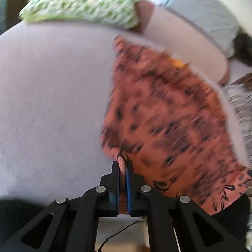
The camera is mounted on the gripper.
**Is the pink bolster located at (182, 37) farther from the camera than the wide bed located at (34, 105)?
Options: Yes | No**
Yes

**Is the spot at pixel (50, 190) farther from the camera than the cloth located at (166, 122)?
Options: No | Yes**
No

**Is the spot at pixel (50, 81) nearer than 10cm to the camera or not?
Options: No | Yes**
No

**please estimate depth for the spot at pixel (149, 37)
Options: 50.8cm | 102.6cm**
50.8cm

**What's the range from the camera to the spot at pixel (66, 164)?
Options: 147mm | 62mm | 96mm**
147mm

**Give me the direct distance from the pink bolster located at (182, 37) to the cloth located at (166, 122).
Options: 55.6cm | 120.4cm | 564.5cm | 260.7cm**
55.6cm

